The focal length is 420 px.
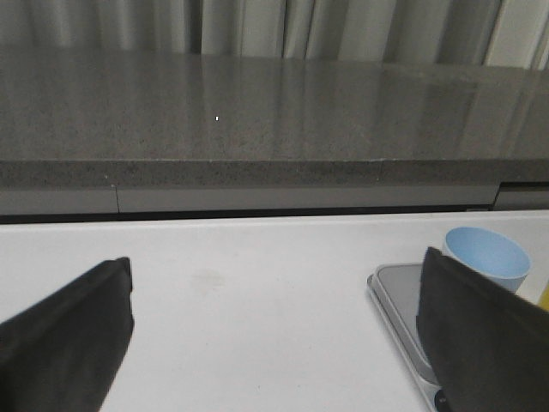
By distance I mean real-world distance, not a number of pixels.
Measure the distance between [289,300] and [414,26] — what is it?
997 millimetres

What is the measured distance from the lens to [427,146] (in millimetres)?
662

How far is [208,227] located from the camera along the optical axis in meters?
0.59

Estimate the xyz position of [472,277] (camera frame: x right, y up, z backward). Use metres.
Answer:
(0.040, -0.018, -0.086)

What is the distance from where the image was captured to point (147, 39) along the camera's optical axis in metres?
1.09

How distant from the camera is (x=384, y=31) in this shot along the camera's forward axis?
45.31 inches

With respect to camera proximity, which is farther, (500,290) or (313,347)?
(313,347)

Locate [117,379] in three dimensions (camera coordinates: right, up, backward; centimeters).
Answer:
(-14.2, -17.5, -38.4)

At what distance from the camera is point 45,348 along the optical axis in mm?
68

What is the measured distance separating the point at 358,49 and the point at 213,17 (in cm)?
41.1

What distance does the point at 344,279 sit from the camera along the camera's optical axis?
523 millimetres

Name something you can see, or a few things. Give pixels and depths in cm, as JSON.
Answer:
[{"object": "cup", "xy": [487, 257], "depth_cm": 42.2}, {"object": "scale", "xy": [400, 296], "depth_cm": 45.2}]

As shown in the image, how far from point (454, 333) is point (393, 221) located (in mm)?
578

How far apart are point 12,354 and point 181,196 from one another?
544mm

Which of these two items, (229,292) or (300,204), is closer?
(229,292)

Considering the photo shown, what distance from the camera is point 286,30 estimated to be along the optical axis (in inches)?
43.86

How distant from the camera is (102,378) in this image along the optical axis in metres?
0.09

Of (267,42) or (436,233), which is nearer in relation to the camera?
(436,233)
